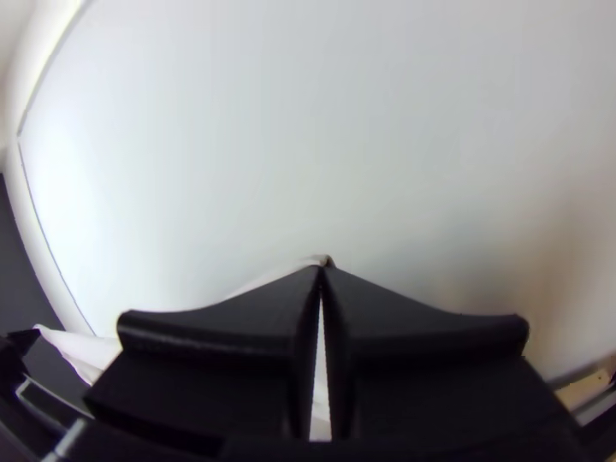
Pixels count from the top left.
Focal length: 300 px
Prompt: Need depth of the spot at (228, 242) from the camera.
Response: 48.3 cm

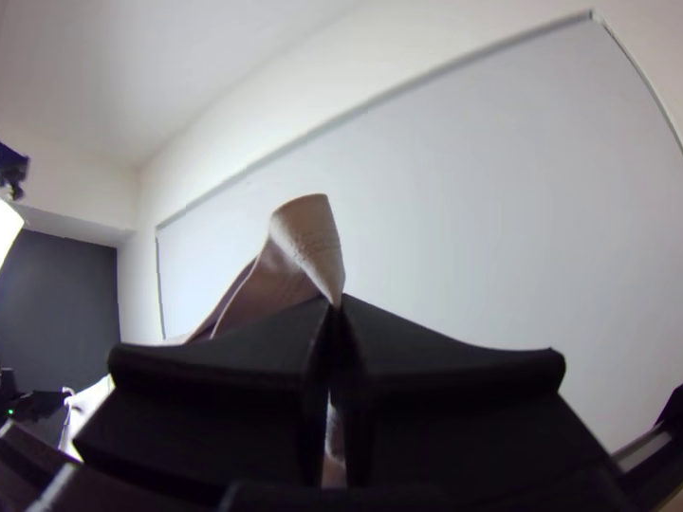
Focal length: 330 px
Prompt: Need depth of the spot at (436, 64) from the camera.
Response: 67.5 cm

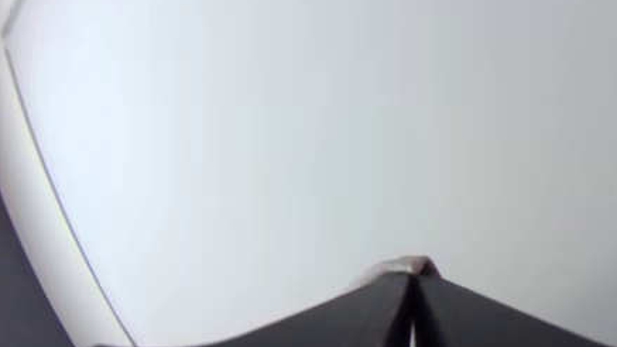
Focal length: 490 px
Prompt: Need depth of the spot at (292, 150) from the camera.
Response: 69.1 cm

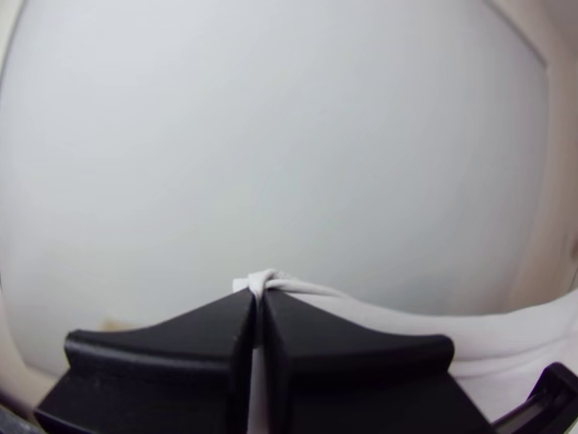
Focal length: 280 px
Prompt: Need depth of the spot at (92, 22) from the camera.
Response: 38.1 cm

